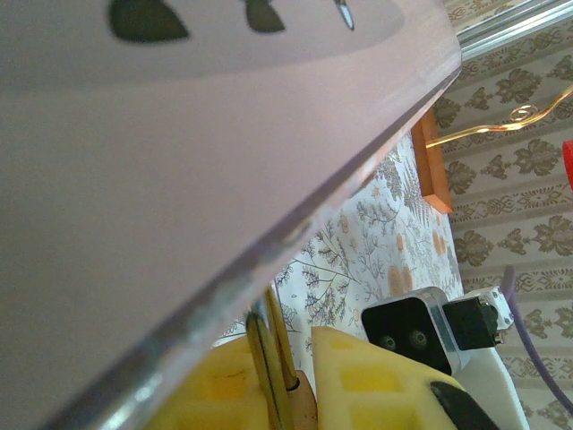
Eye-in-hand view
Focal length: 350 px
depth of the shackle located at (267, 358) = 6.9 cm
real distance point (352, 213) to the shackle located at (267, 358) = 22.3 cm
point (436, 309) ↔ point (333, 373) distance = 12.2 cm
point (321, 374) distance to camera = 6.6 cm
